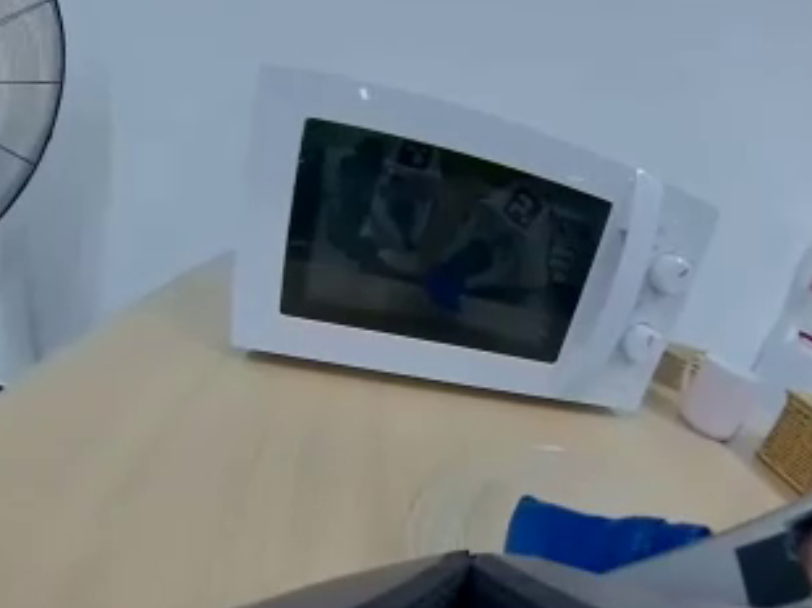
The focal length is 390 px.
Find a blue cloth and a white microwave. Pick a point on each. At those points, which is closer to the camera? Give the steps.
Blue cloth: at (593, 543), depth ≈ 14.0 cm
White microwave: at (420, 237), depth ≈ 32.5 cm
Depths: 14.0 < 32.5
Closer to the camera: blue cloth
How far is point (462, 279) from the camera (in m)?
0.347
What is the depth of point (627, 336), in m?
0.389
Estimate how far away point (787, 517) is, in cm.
9.0
